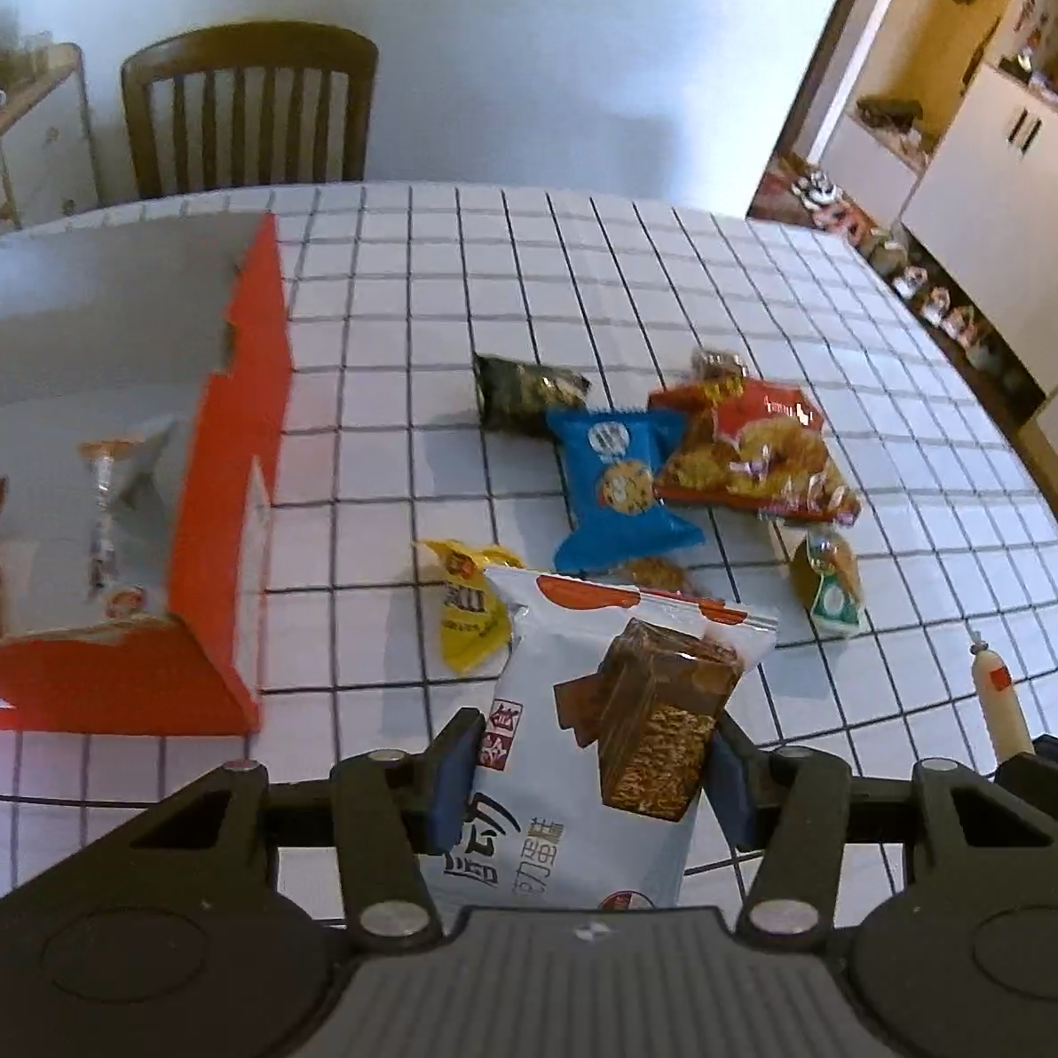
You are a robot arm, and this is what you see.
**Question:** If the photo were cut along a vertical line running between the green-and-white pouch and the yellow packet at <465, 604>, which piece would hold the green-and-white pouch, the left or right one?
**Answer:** right

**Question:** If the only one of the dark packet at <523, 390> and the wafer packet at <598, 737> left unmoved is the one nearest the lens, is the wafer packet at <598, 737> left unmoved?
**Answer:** yes

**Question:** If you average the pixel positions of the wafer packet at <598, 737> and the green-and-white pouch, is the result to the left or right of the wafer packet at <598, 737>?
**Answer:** right

